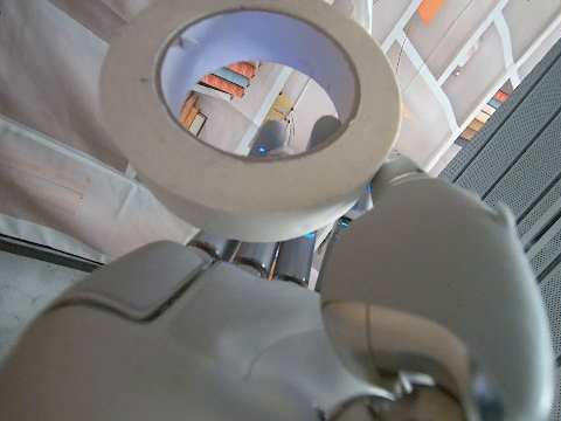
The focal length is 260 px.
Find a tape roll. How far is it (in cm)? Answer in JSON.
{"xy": [253, 199], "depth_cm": 8.0}
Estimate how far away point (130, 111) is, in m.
0.085
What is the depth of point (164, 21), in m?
0.102
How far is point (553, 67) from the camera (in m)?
1.334
